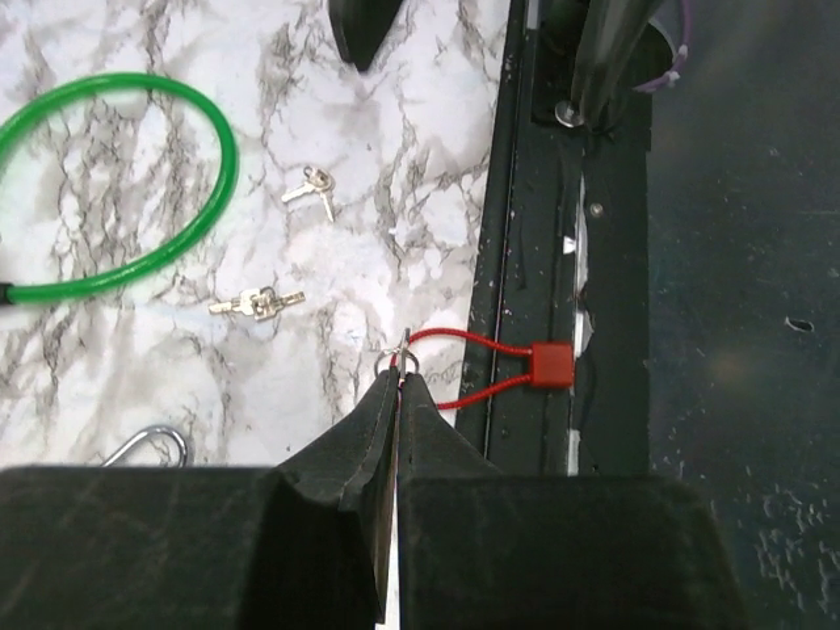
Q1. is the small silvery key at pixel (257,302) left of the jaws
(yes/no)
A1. Yes

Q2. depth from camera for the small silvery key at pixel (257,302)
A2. 15.8 in

